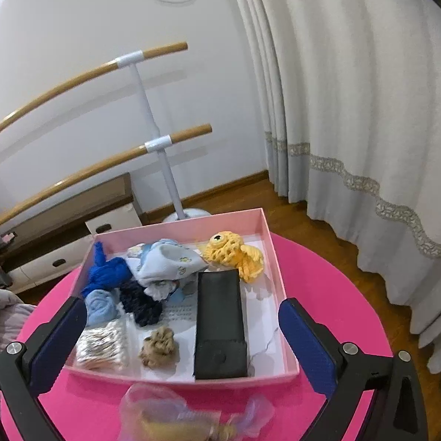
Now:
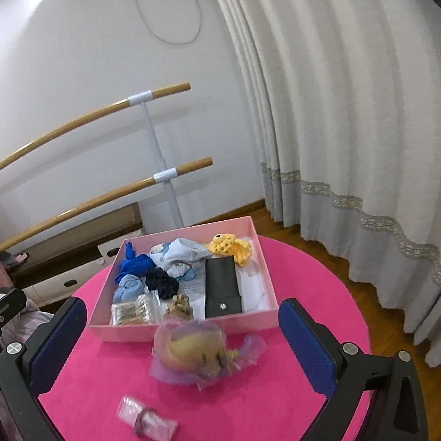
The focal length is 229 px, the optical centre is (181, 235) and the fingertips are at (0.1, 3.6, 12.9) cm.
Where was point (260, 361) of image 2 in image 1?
[264, 430]
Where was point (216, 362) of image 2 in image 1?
out of view
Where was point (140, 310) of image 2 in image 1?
[109, 346]
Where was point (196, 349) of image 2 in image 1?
[178, 438]
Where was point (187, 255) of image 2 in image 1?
[172, 273]
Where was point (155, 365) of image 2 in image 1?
[124, 436]
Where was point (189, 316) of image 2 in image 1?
[173, 359]
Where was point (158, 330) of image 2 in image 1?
[127, 397]
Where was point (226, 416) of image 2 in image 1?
out of view
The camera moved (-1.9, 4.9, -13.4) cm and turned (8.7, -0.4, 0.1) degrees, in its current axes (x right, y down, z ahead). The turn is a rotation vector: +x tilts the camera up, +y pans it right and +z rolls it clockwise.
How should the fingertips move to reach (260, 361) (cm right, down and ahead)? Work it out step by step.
Same point in image 1: (264, 430)
Lens distortion: too large to triangulate
Estimated depth ≈ 26.1 cm
Right of the camera ≈ 10.7 cm
Down from the camera ≈ 17.0 cm
Offset = (right, down, depth) - fingertips = (10.7, 17.0, 26.1) - (0.1, 3.6, 12.9) = (10.6, 13.4, 13.2) cm
Between the fingers? no
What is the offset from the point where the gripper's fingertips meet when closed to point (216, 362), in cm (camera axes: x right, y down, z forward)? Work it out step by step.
Same point in image 1: out of view, so can't triangulate
Estimated depth ≈ 24.5 cm
Right of the camera ≈ 4.3 cm
Down from the camera ≈ 15.5 cm
Offset = (right, down, depth) - fingertips = (4.3, 15.5, 24.5) - (0.1, 3.6, 12.9) = (4.2, 11.9, 11.6) cm
Between the fingers? no
